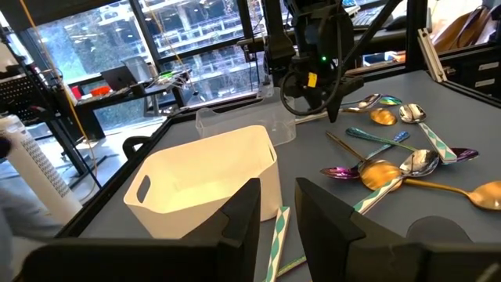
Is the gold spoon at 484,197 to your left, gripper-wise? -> No
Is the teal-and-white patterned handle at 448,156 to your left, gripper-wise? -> No
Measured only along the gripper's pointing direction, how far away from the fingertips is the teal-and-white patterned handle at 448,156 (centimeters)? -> 20.5 centimeters
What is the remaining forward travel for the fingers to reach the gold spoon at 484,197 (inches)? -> 5.5 inches
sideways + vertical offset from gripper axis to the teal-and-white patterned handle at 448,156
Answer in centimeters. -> 24.2 centimeters to the right, 7.1 centimeters down
